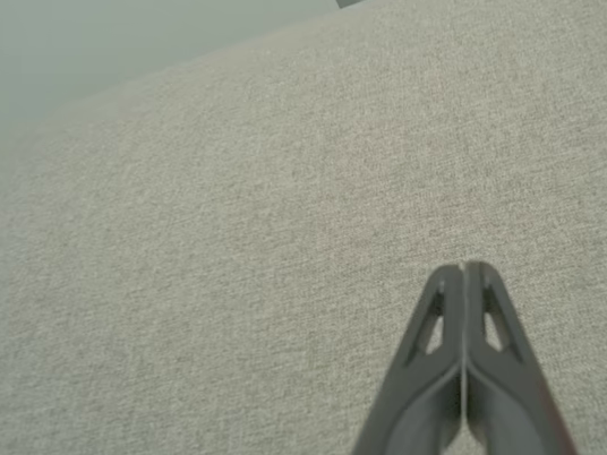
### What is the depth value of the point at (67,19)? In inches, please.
29.6 inches

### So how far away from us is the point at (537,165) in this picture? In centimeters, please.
19.9 centimeters

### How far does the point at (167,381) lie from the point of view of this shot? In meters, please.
0.214 meters

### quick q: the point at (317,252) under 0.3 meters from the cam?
yes

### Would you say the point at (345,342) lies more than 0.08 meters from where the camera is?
yes

